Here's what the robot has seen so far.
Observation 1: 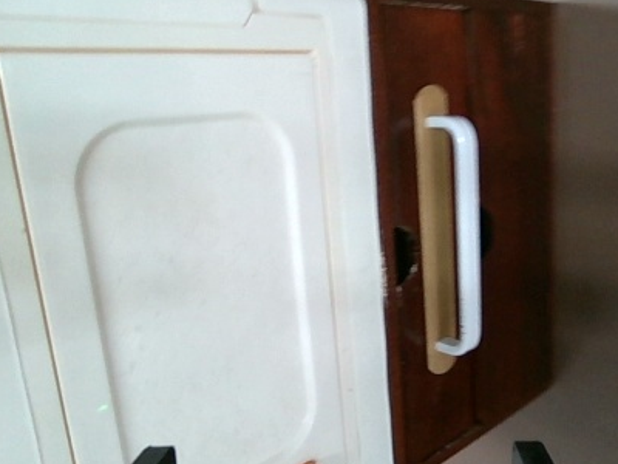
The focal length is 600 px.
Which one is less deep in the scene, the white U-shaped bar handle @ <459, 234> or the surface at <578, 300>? the white U-shaped bar handle @ <459, 234>
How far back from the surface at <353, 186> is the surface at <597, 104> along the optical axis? 0.076 m
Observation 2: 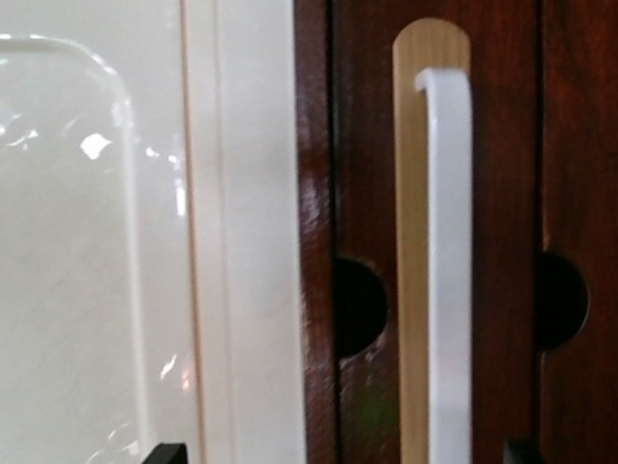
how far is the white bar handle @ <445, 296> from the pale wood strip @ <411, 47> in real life 0.093 m
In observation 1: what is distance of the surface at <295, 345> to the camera 0.364 m
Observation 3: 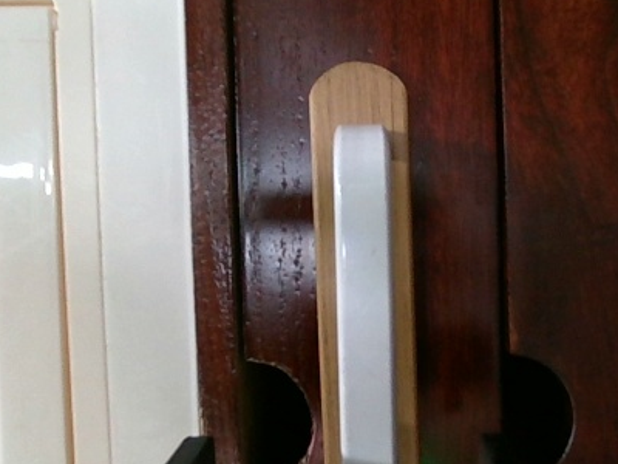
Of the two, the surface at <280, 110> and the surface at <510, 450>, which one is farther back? the surface at <280, 110>
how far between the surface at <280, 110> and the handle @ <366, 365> 0.081 m
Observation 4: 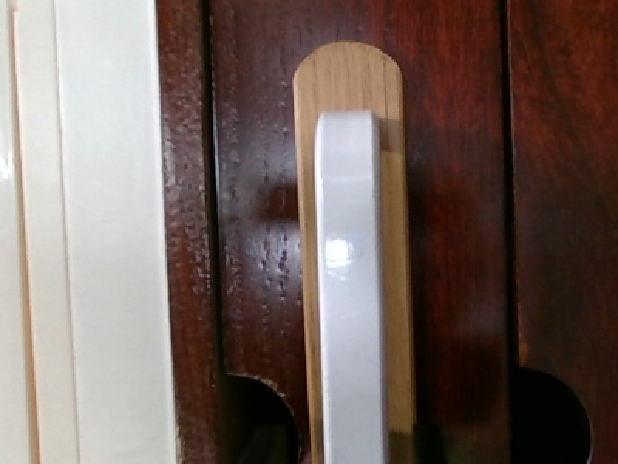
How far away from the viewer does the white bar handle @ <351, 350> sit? 0.134 m
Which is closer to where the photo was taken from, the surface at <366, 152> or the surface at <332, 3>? the surface at <366, 152>
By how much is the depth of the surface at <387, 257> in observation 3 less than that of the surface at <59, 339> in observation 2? 0.095 m
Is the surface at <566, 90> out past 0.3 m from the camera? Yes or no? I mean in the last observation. no
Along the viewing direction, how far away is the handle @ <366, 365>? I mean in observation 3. 0.152 m
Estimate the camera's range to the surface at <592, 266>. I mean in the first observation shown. 0.480 m
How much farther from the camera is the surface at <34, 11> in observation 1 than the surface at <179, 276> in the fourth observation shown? 0.086 m
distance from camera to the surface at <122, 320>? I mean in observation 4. 0.176 m
